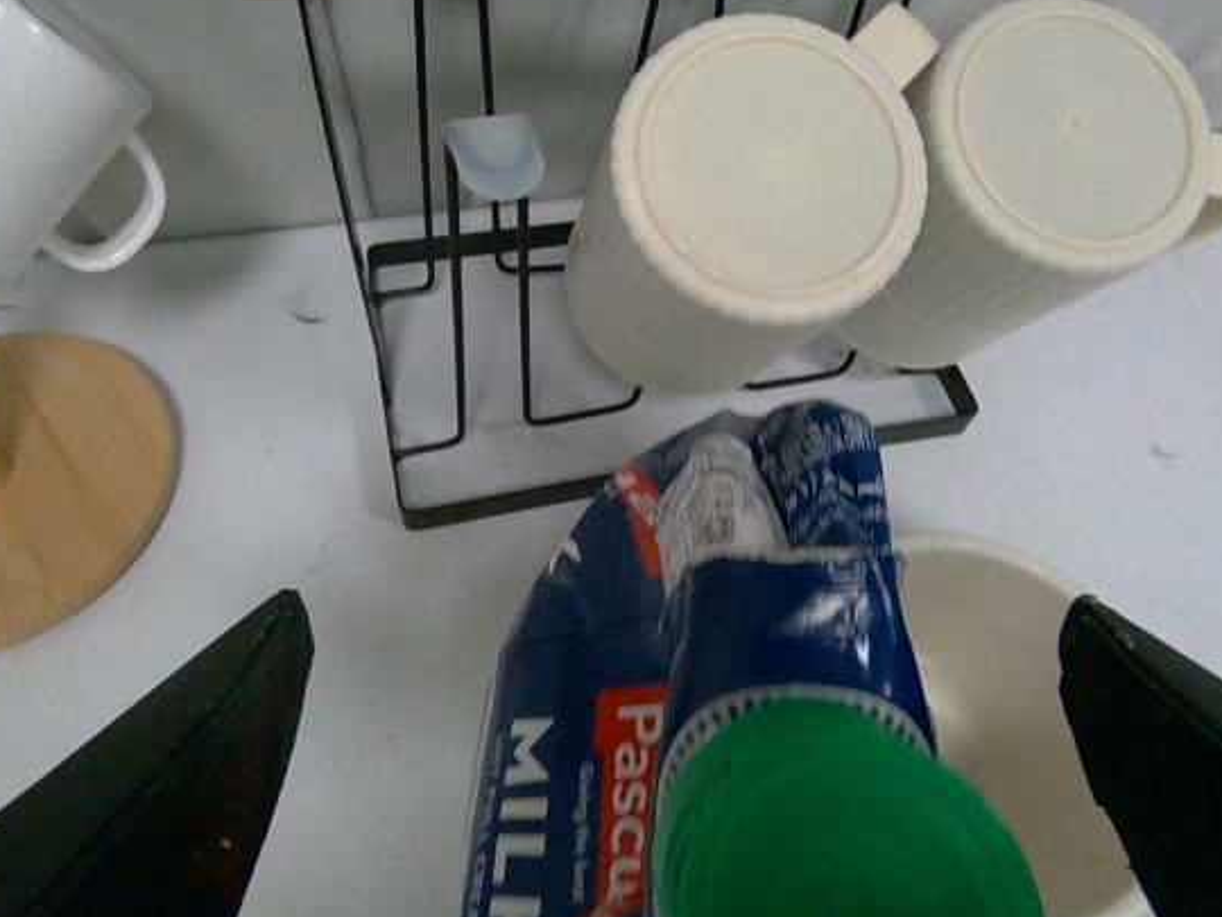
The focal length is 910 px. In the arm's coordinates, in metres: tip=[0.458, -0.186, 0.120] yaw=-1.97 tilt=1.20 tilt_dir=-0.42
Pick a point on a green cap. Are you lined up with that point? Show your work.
Green cap: pixel (847, 852)
Spot straight below the gripper: (665, 602)
Offset right in the image ≈ 0.011 m
Offset up in the image ≈ -0.029 m
Image right, in the arm's axes = (cos(yaw), sin(yaw)) = (cos(-1.97), sin(-1.97)) = (-0.389, -0.921)
Image up, in the arm's axes = (-sin(yaw), cos(yaw)) = (0.921, -0.389)
Move = offset right × image right + offset up × image up = 0.011 × (-0.389, -0.921) + (-0.029) × (0.921, -0.389) = (-0.031, 0.001) m
Goal = tip + move = (0.458, -0.186) + (-0.031, 0.001) = (0.427, -0.185) m
Length of the move = √((-0.031)² + 0.001²) = 0.031 m
Lined up (within 0.02 m)? 0.031 ≥ 0.02, so no
